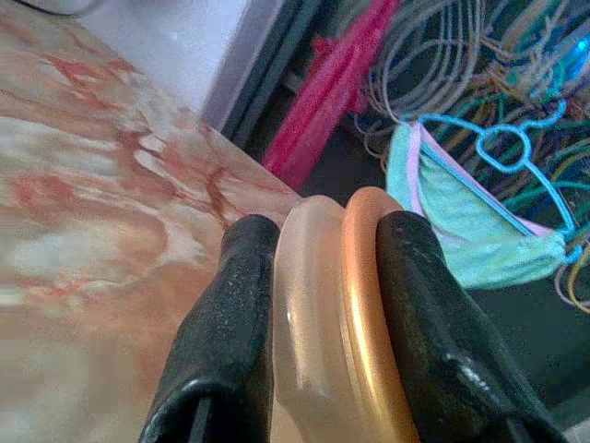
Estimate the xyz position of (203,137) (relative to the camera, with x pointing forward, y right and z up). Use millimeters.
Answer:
(411, -103, 90)

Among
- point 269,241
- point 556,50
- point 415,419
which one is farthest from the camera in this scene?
point 556,50

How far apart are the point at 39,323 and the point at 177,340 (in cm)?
15.4

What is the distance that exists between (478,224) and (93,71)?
0.455 m

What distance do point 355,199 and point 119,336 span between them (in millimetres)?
157

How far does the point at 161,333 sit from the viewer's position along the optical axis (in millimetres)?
206

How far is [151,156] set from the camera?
1.090ft

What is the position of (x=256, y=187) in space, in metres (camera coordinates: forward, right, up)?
(0.388, -0.042, 0.034)

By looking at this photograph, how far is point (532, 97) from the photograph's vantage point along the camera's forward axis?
1.464 ft

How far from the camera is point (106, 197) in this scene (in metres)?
0.264

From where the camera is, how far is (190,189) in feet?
1.065

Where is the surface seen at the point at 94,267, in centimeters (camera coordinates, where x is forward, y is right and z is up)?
(21.6, -11.7, -2.7)

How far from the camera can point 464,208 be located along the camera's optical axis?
1.468ft

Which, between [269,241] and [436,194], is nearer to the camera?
[269,241]

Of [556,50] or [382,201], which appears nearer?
[382,201]

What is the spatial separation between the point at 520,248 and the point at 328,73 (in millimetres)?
307

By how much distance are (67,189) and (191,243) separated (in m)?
0.088

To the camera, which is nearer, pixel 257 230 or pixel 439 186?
pixel 257 230

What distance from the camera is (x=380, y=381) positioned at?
63 millimetres

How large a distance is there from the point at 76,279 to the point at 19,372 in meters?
0.057

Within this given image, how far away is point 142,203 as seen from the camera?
27.9cm

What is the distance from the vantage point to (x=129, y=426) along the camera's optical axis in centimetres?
16.3

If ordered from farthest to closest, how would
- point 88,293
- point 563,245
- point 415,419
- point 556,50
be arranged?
point 556,50, point 563,245, point 88,293, point 415,419
